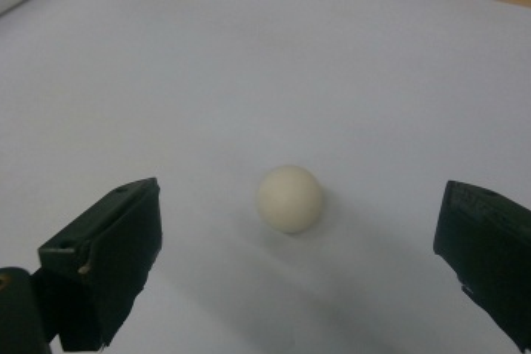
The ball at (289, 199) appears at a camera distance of 7.1 in.
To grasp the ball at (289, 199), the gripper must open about 1.6 in.
